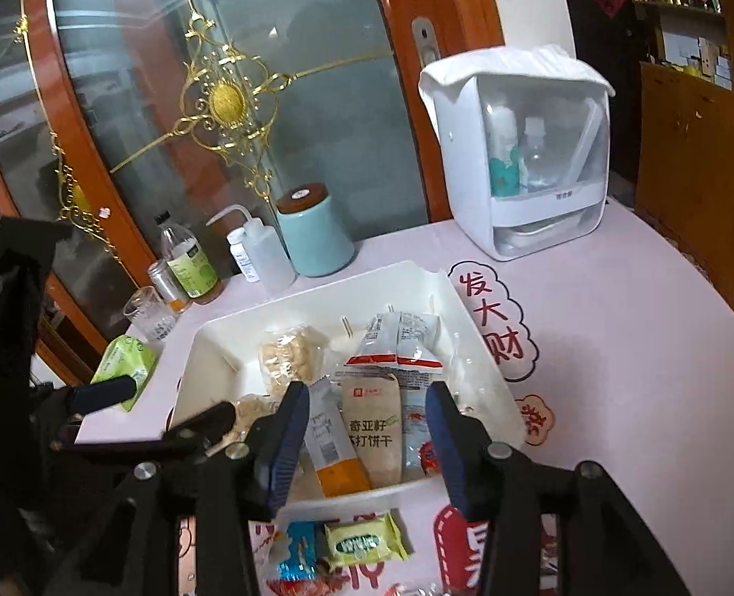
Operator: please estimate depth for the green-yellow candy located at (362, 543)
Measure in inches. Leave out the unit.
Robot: 8.1
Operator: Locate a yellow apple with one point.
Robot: Not in view
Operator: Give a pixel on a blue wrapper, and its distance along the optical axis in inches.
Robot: (294, 547), 7.7 in
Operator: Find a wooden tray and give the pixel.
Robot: Not in this picture
